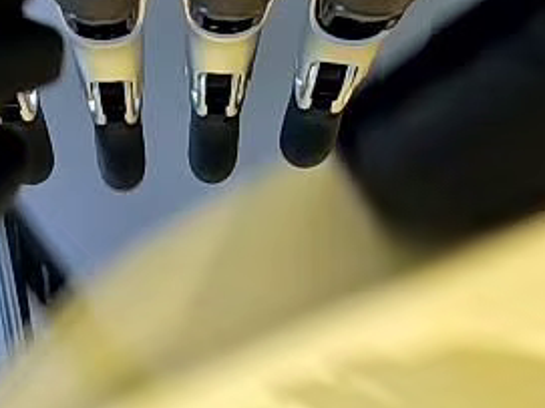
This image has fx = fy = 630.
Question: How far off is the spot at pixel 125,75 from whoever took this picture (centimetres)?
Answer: 17.0

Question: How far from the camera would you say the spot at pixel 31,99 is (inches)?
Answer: 7.0

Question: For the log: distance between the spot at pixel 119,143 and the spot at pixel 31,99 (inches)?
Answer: 1.1

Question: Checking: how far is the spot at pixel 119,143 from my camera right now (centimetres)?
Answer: 19.1

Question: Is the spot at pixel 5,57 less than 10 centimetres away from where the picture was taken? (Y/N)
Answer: Y

